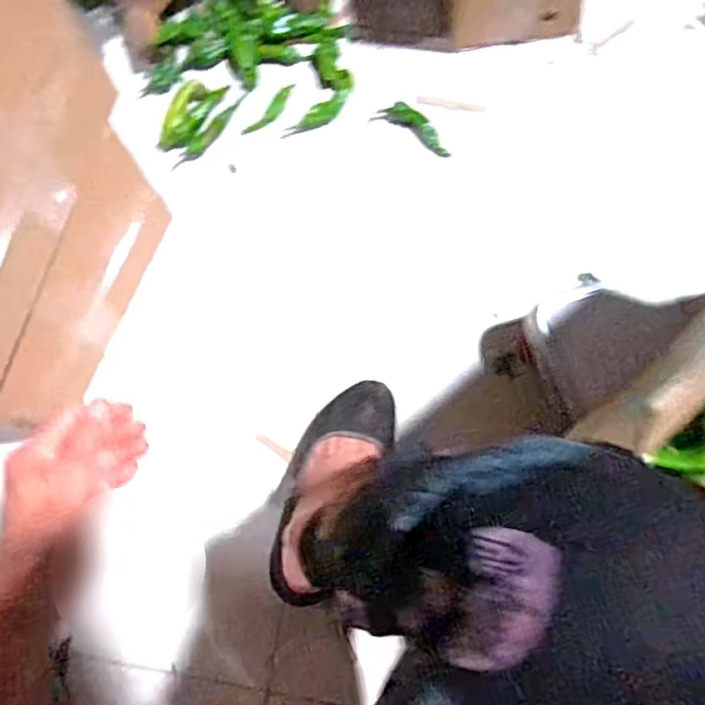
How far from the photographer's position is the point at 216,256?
71.8 cm

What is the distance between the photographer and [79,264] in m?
0.566

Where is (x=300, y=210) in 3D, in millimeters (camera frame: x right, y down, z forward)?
(-65, -178, 737)

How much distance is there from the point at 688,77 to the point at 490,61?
0.256m

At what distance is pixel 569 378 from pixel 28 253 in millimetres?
495

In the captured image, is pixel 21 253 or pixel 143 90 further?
pixel 143 90

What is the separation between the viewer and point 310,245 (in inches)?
28.58

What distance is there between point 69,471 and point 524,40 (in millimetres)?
751

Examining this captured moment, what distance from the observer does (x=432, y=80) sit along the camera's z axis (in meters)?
0.763

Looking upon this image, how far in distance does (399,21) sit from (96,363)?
599 mm

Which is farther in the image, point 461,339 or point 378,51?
point 378,51

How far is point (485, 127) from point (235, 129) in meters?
0.316

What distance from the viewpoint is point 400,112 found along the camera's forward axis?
2.397ft

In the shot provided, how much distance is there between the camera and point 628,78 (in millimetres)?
757

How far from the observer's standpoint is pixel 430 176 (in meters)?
0.724

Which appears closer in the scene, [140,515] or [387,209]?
[140,515]

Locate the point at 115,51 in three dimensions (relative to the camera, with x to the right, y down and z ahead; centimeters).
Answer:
(-31.9, -40.7, 79.1)

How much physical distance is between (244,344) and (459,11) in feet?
1.716

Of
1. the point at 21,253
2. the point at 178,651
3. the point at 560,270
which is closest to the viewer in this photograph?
the point at 21,253

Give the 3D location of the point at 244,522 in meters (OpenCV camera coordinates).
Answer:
(-0.117, 0.184, 0.634)

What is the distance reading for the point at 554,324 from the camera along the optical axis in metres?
0.581

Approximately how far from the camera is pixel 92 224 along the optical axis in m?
0.566

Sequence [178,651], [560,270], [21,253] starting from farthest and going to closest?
[560,270]
[178,651]
[21,253]
